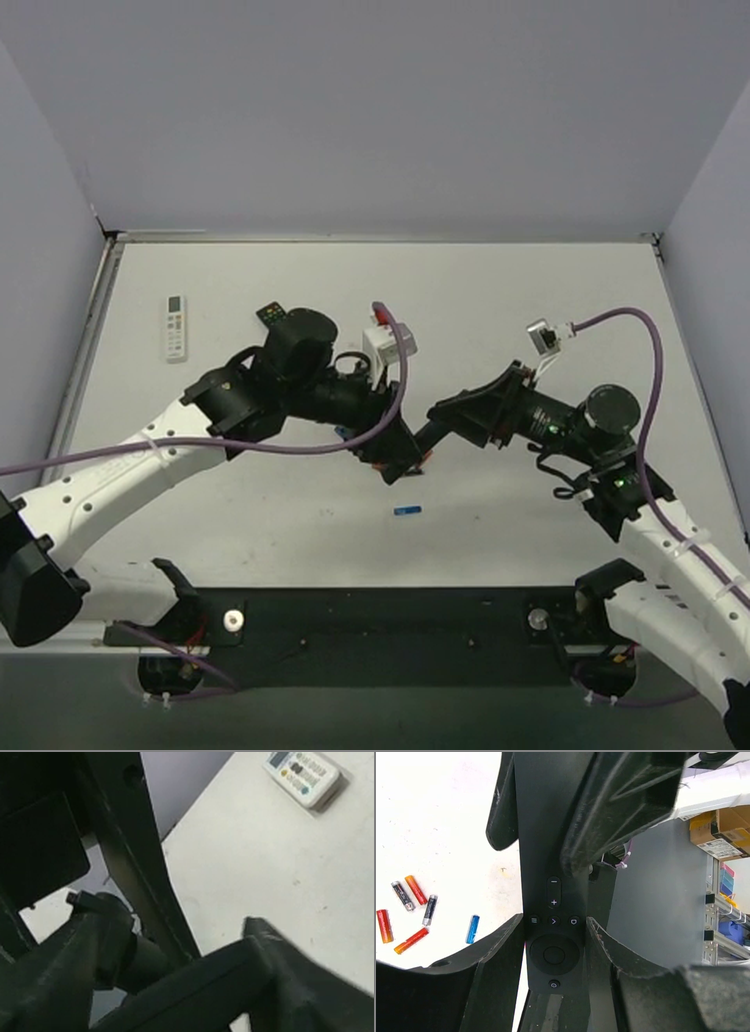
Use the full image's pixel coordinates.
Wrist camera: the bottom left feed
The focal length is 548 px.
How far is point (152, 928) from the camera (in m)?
0.202
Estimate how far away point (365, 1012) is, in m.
0.082
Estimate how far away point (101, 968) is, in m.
0.540
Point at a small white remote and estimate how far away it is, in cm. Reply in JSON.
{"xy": [306, 773], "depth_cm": 57.8}
